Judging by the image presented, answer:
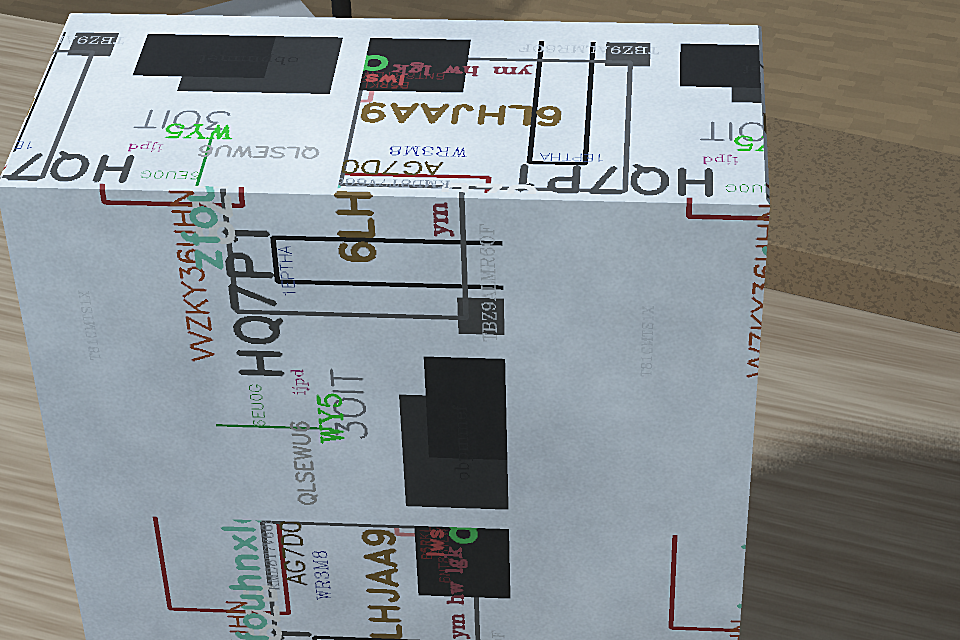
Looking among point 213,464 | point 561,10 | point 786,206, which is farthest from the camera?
point 561,10

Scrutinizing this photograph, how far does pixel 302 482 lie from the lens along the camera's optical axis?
484 mm

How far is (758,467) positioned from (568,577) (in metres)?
0.201

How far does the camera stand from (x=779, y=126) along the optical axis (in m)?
0.798

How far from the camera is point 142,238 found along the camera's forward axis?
0.445 metres

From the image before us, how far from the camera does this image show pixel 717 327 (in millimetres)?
448

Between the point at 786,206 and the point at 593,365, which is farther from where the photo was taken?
the point at 786,206

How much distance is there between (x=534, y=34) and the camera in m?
0.478

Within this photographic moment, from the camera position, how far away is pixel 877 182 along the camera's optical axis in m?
0.769

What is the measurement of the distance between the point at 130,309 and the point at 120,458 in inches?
1.69

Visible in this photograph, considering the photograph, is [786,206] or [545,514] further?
[786,206]

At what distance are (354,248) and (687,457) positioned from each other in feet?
0.287

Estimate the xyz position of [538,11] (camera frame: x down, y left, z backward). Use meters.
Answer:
(-0.386, -0.073, -2.746)

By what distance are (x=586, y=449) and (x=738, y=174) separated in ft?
0.240

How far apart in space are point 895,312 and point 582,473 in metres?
0.291

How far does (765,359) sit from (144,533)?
0.944 ft

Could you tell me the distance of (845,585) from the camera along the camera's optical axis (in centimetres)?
64.5

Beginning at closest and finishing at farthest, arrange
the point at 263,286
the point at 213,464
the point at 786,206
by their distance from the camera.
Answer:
the point at 263,286 → the point at 213,464 → the point at 786,206

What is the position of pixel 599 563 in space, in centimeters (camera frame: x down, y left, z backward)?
(5.5, -2.7, -49.3)

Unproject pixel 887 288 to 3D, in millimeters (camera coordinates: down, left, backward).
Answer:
(-11, -137, -735)

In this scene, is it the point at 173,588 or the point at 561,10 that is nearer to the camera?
the point at 173,588

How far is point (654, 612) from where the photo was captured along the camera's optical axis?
1.645 feet

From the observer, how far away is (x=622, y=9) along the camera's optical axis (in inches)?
108.05
